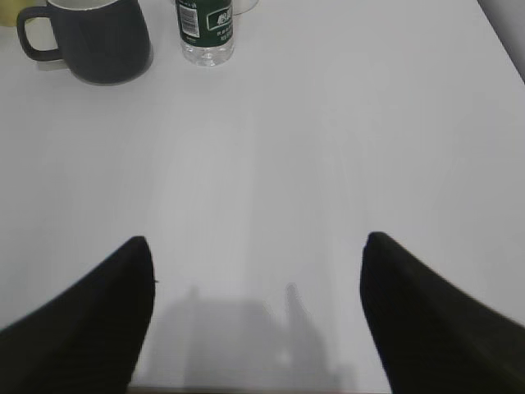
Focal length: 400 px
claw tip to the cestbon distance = 12.9 inches
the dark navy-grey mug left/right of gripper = left
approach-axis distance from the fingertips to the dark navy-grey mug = 11.2 inches
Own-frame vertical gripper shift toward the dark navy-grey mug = up
